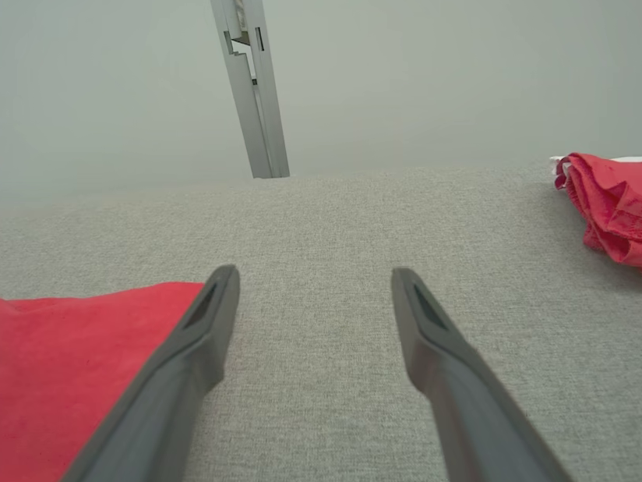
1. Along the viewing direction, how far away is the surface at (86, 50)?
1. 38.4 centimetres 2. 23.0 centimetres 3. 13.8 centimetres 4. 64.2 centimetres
4
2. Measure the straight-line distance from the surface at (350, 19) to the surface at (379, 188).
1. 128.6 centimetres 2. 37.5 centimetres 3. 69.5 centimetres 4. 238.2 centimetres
2
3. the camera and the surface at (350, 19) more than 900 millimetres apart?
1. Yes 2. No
2
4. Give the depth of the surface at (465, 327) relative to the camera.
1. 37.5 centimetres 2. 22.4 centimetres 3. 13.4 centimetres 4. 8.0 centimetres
2
